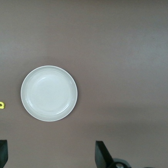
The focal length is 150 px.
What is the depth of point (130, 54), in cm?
52.8
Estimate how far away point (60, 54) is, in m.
0.529
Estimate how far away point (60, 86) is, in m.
0.539
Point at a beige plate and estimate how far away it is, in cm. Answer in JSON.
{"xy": [49, 93], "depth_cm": 54.2}
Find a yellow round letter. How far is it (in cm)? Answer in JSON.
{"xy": [0, 105], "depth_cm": 55.2}
